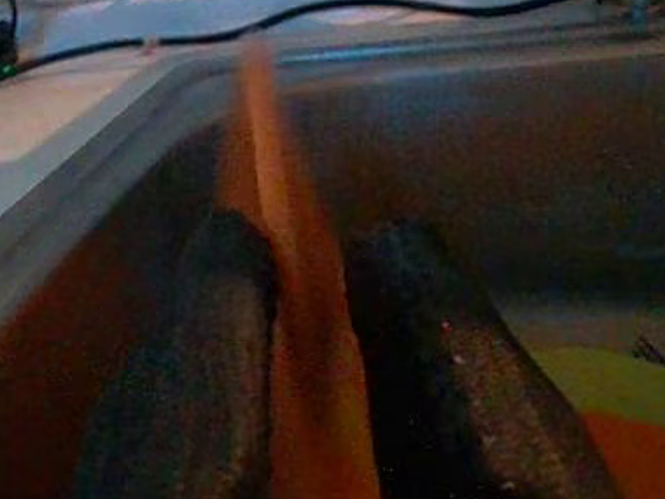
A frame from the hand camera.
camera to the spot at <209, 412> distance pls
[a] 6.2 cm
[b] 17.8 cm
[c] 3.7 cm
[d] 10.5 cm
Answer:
[a] 6.2 cm
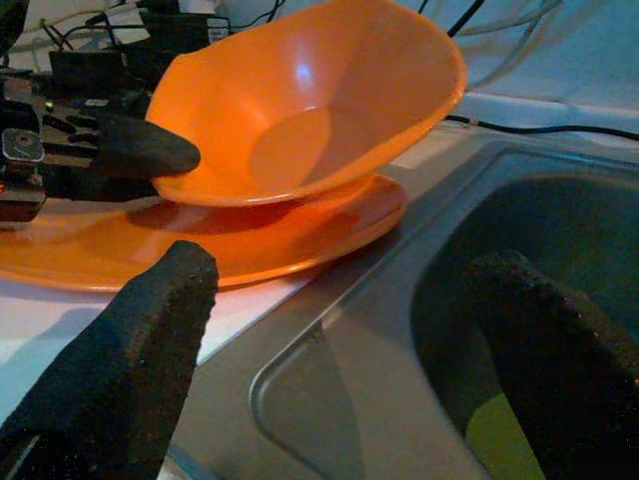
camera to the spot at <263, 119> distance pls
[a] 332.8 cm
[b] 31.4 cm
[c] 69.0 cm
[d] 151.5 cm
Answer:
[b] 31.4 cm
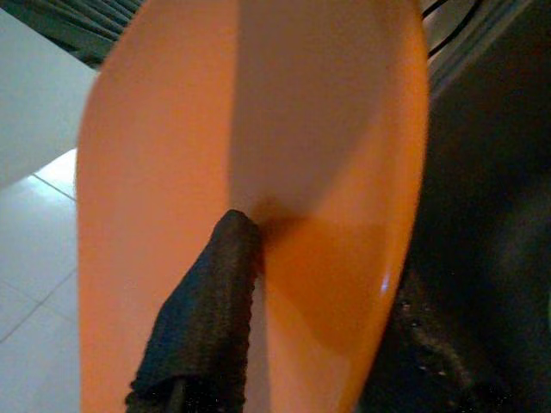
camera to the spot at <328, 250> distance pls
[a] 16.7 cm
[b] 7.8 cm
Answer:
[b] 7.8 cm
